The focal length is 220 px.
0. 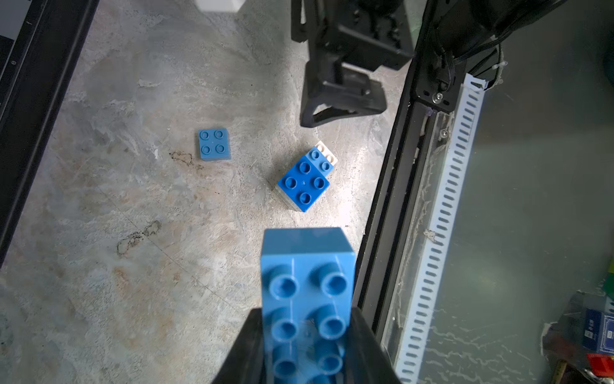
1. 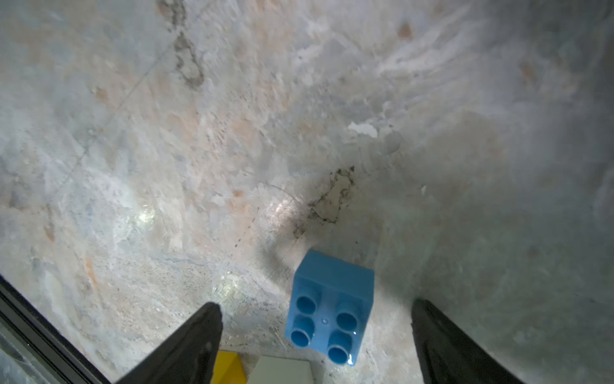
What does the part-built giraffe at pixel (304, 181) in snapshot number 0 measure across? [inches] Looks like 2 inches.
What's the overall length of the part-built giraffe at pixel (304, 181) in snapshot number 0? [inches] 3 inches or so.
